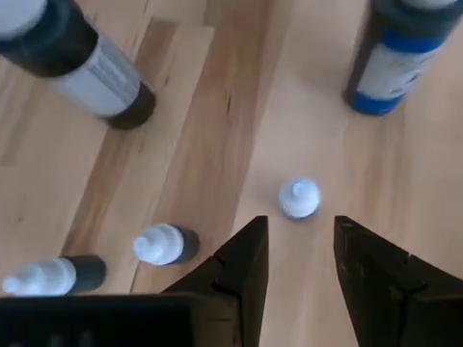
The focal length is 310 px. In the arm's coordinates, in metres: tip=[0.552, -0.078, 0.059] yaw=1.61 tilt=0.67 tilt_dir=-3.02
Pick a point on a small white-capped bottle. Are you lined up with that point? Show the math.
Small white-capped bottle: at (299, 197)
Going straight down, the gripper lands at: (301, 242)
Error right in the picture ≈ -0.001 m
Error up in the picture ≈ 0.013 m
Picture right, in the arm's axes = (cos(yaw), sin(yaw)) = (cos(1.61), sin(1.61)) = (-0.039, 0.999)
Picture up, in the arm's axes = (-sin(yaw), cos(yaw)) = (-0.999, -0.039)
Move = error right × picture right + error up × picture up = -0.001 × (-0.039, 0.999) + 0.013 × (-0.999, -0.039) = (-0.013, -0.002) m
Goal = tip + move = (0.552, -0.078) + (-0.013, -0.002) = (0.539, -0.080) m
Length of the move = √((-0.013)² + (-0.002)²) = 0.013 m
Lined up (within 0.02 m)? 0.013 < 0.02, so yes
